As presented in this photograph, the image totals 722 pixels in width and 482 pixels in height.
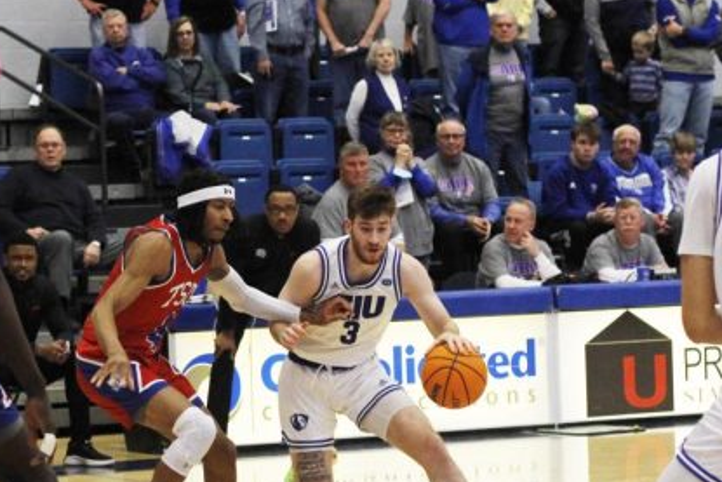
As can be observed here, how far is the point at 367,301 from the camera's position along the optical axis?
986cm

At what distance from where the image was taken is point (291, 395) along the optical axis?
9981mm

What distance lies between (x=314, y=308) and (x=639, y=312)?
7.53 meters

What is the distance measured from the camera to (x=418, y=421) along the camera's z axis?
970cm

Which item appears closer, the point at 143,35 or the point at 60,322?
the point at 60,322

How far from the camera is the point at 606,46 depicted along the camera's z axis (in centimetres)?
2010

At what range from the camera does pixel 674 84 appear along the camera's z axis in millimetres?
20100

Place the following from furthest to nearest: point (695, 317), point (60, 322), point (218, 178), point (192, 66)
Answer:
1. point (192, 66)
2. point (60, 322)
3. point (218, 178)
4. point (695, 317)

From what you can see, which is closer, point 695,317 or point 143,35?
point 695,317

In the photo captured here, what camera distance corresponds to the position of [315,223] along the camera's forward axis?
15184 millimetres

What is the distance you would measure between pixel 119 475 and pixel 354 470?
1540 millimetres

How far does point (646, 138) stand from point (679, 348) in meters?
3.53

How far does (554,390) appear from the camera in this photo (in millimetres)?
16785

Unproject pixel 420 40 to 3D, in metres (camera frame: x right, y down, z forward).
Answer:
(0.53, -1.78, 19.75)

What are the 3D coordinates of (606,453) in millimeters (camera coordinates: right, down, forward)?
(1658, 1434, 14843)

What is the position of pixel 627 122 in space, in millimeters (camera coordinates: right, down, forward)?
(2421, -1073, 20136)

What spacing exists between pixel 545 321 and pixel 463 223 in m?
1.06

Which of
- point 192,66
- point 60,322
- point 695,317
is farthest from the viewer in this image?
point 192,66

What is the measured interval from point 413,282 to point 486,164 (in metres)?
8.40

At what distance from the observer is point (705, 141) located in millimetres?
20727

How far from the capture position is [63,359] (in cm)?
1480

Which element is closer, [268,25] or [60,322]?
[60,322]

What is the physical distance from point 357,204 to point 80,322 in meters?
6.61
